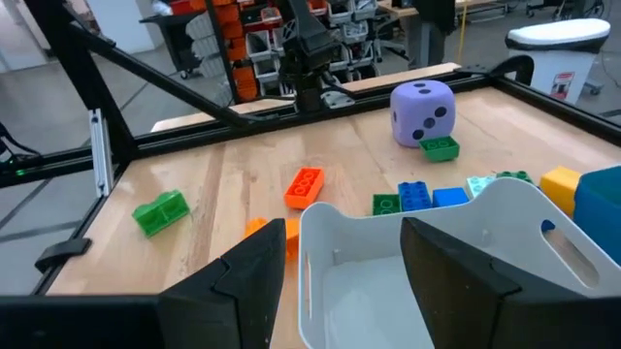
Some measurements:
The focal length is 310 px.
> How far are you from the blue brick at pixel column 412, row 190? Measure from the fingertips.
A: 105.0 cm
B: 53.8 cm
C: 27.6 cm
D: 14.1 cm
C
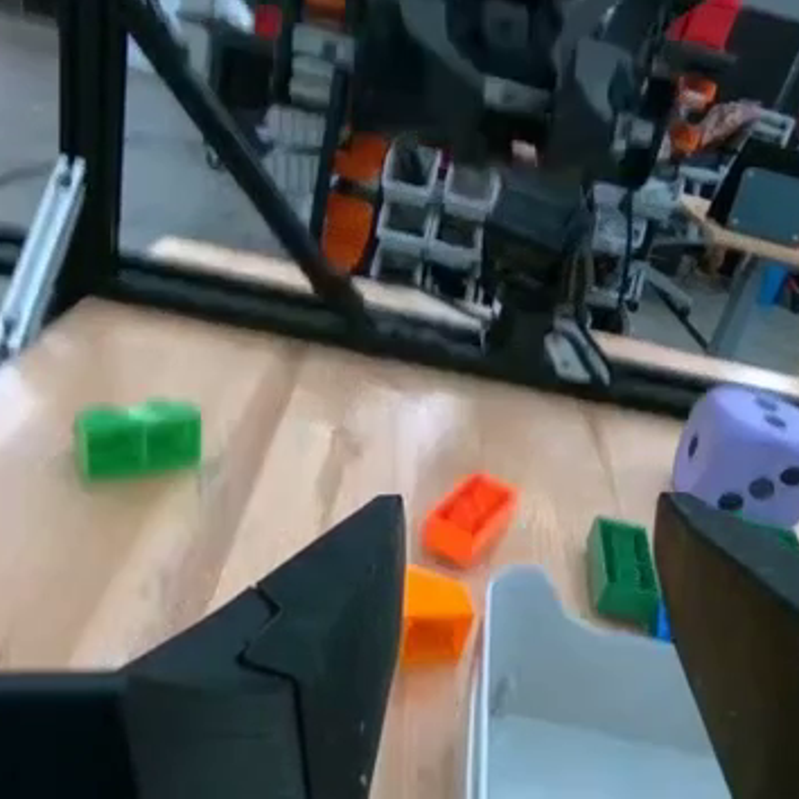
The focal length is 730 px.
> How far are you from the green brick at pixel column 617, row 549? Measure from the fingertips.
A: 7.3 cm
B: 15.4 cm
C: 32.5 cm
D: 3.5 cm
C
